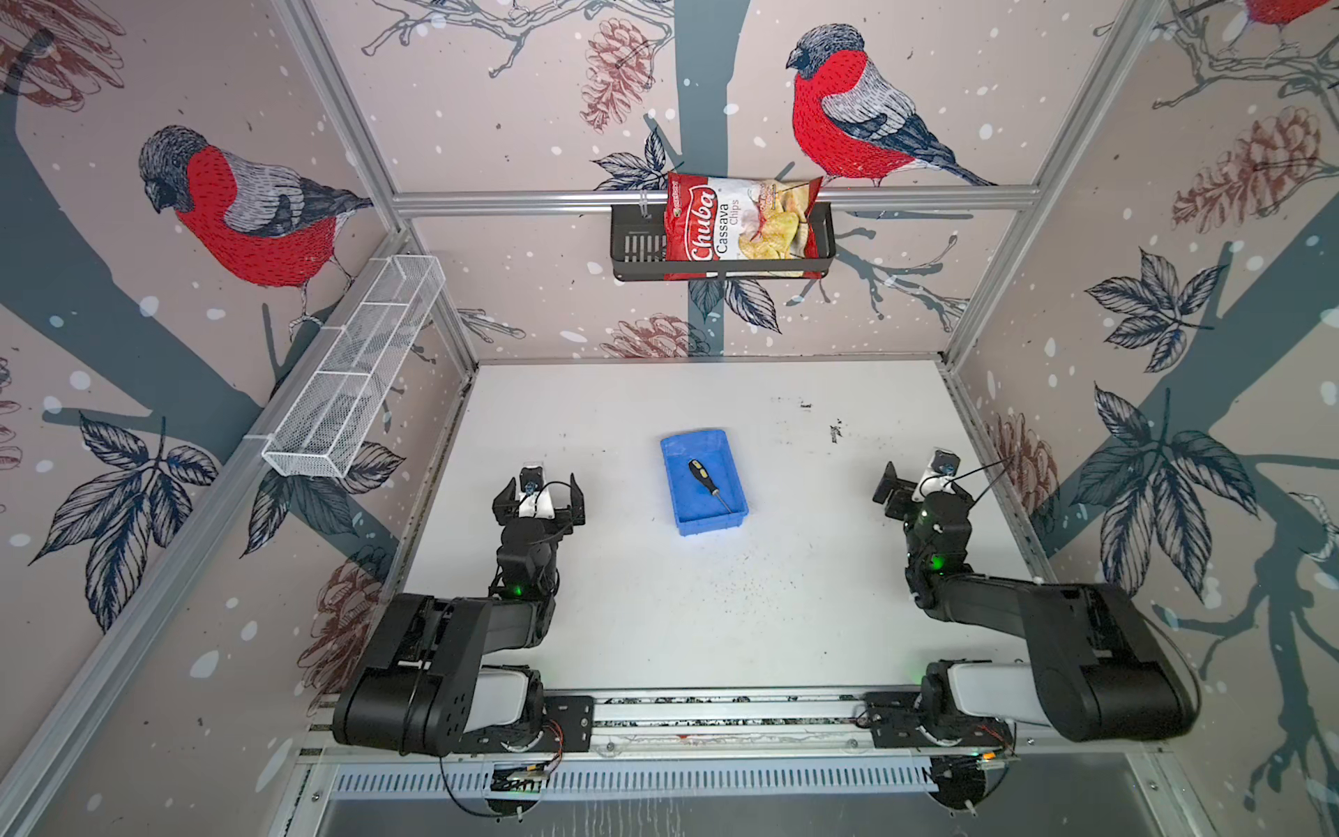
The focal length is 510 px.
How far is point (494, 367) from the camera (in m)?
1.253
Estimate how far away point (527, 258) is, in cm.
106.4
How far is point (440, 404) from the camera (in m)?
1.177
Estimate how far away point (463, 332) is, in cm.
120.4
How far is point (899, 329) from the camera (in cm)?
122.4
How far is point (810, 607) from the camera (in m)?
0.865
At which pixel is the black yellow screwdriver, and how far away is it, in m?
(695, 466), 1.010 m
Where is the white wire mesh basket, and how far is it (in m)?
(326, 425), 0.716 m
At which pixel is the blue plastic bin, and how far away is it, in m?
(697, 510), 0.983 m
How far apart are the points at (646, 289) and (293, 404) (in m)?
0.679
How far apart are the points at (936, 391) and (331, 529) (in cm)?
124.1
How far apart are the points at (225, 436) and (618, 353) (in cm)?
77.1
